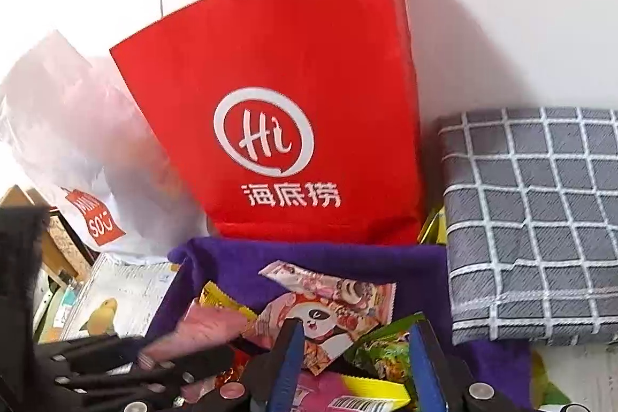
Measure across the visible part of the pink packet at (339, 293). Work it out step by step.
Physical size ≈ 10.9 cm
Opposite edges: (276, 281), (393, 304)
Size in the image = √((393 − 276)² + (304 − 281)²) = 119 px
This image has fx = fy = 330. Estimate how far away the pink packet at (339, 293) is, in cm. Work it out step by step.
Depth = focal length × physical size / size in the image = 330 × 10.9 / 119 = 30.2 cm
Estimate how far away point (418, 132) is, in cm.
26.2
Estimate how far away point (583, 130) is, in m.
0.268
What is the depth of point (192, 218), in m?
0.359
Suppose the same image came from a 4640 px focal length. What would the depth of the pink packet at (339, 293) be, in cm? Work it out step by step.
Depth = focal length × physical size / size in the image = 4640 × 10.9 / 119 = 425.0 cm
